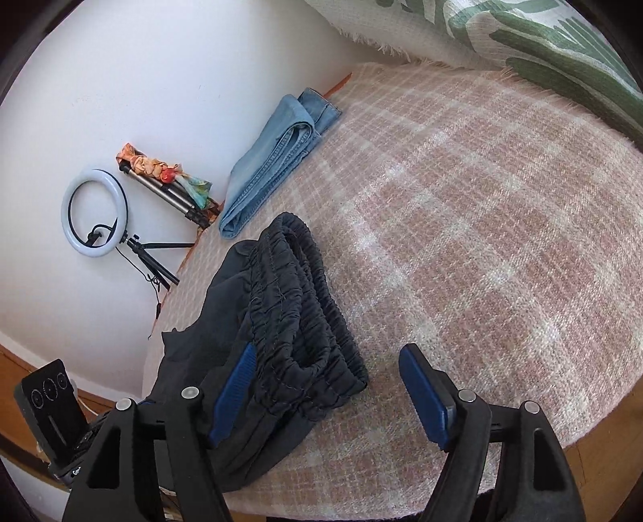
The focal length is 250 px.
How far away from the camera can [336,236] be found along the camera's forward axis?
19.9cm

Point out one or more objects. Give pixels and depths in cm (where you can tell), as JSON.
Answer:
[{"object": "ring light", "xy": [95, 213]}, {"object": "bunched waistband", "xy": [306, 321], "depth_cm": 13.3}, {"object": "pants", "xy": [225, 361]}]

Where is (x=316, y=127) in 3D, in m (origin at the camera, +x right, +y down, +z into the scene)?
(-0.013, -0.225, 0.322)

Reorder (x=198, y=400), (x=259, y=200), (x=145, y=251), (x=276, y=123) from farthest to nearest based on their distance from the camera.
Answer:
(x=145, y=251), (x=276, y=123), (x=259, y=200), (x=198, y=400)

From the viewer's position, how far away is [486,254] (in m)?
0.108

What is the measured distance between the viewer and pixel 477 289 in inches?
4.18

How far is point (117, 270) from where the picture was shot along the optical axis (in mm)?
640

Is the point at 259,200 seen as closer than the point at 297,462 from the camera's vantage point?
No

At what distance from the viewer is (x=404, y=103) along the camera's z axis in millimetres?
216

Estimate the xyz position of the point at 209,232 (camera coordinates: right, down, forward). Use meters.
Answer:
(-0.275, -0.108, 0.537)

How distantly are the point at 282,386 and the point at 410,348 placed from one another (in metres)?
0.064

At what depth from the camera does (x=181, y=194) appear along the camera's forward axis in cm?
49.6

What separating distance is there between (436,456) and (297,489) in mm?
100

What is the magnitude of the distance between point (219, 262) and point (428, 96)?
38.0cm

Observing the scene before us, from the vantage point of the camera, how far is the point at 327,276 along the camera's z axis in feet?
0.616

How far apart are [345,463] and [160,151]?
67.7 centimetres

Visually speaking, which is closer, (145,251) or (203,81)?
(203,81)

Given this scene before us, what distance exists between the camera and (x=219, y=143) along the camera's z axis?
0.489 meters
